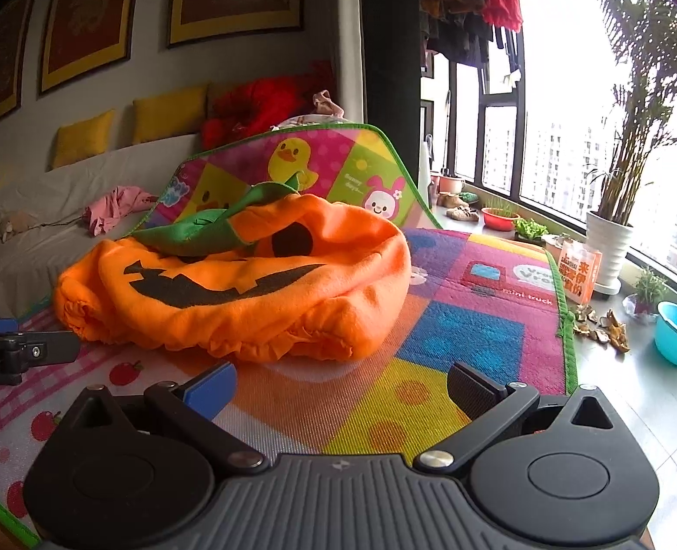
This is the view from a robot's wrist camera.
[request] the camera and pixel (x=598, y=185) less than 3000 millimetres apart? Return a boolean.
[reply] True
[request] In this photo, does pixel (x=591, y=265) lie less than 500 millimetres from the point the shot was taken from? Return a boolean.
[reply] False
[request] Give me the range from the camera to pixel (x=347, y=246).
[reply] 367 millimetres
